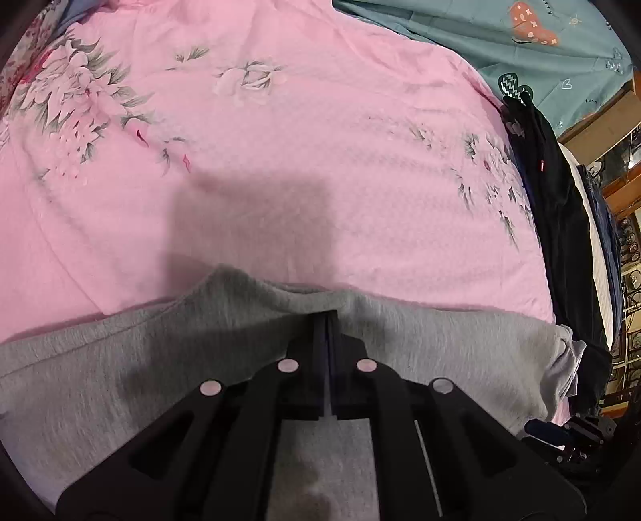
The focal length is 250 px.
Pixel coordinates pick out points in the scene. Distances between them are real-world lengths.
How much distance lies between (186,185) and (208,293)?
0.227 ft

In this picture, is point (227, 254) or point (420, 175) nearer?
point (227, 254)

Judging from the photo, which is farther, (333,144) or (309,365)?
(333,144)

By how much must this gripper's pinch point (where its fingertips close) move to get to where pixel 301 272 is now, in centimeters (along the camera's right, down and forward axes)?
(-1.1, -2.5, 0.9)

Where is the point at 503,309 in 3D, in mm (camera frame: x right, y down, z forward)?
(200, 59, 210)

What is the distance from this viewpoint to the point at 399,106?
216mm

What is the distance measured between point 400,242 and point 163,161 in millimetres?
170

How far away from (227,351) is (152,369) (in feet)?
0.12

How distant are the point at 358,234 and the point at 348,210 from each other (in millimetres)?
17

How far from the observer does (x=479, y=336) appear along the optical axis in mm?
154

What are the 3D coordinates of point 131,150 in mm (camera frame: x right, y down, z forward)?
(-121, -67, 111)

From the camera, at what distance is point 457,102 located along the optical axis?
0.922 ft

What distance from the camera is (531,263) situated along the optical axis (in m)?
0.28

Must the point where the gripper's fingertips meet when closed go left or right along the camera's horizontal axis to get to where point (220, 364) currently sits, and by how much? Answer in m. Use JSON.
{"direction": "left", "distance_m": 0.043}

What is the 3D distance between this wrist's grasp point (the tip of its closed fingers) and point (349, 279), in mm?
34

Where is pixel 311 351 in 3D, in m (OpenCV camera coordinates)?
(-0.003, 0.035, 0.085)

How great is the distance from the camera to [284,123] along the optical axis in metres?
0.16

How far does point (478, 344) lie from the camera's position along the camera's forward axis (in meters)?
0.15

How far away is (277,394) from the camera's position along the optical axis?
61 millimetres

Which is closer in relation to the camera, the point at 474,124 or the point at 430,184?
the point at 430,184

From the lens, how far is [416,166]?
0.661ft

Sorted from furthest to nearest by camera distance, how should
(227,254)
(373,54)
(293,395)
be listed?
(373,54) → (227,254) → (293,395)

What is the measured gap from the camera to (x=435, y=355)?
0.14 metres

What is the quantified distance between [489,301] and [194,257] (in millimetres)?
255

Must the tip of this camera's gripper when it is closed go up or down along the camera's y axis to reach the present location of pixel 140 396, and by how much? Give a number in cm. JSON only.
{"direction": "down", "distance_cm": 2.8}

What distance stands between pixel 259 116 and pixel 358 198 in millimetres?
94

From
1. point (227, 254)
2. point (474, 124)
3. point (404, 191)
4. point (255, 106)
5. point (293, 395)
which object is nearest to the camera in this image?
point (293, 395)
